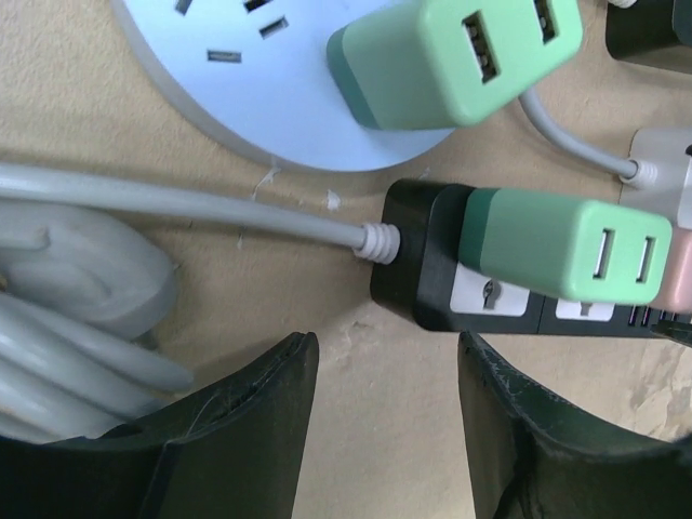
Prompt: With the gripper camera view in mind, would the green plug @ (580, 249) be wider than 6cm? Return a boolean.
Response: False

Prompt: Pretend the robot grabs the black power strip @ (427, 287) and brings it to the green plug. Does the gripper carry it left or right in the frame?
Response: Right

